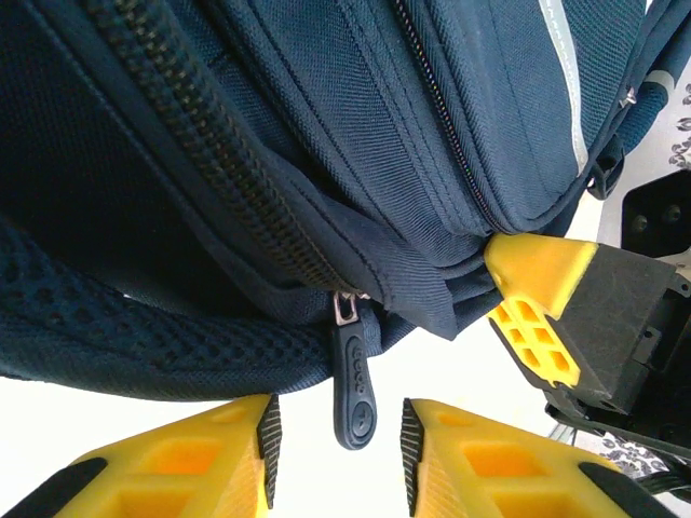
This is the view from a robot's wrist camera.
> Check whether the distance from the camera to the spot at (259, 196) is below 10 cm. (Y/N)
Y
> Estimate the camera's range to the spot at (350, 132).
9.6 cm
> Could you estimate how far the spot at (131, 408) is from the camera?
12.6 cm
